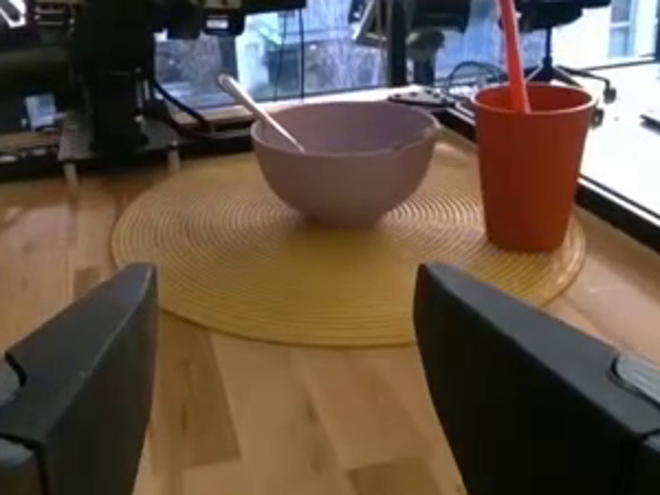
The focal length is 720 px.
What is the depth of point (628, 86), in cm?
351.3
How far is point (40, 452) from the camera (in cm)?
5.8
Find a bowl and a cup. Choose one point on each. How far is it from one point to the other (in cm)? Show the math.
Bowl: at (355, 174), depth ≈ 51.4 cm
Cup: at (531, 144), depth ≈ 47.4 cm
Gap across the image ≈ 11.2 cm
Depth gap = 51.4 − 47.4 = 4.0 cm
Total distance = √(gap across the image² + depth gap²) = √(11.2² + 4.0²) = 11.9 cm
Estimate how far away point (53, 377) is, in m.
0.07
